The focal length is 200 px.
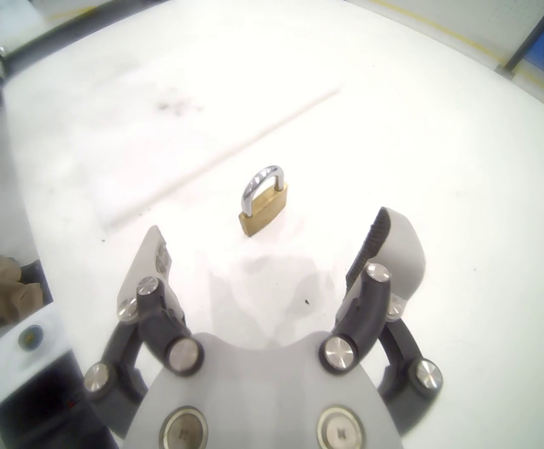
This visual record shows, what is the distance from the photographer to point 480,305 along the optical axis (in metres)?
0.147

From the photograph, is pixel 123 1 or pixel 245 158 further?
pixel 123 1

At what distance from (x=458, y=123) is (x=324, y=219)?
0.696 ft

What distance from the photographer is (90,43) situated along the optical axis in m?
0.330

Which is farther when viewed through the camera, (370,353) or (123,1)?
(123,1)

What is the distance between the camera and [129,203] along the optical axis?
190 millimetres

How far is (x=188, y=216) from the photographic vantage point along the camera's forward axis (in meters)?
0.184

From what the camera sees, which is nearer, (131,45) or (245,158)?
(245,158)

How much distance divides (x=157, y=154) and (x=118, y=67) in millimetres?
204

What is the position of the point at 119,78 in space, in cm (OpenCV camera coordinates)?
(-20.7, -19.6, 27.2)

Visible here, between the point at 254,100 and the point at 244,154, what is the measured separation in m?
0.082

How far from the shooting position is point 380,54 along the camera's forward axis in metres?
0.281

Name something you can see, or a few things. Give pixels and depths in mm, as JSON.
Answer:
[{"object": "small brass padlock", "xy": [264, 205], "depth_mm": 152}]

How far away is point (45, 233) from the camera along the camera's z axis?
181 millimetres

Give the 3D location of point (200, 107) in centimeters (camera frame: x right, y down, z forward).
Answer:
(-7.9, -12.9, 23.8)

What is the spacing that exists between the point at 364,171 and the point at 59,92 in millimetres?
426

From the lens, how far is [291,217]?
7.11 inches

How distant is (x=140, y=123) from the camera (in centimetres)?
23.0
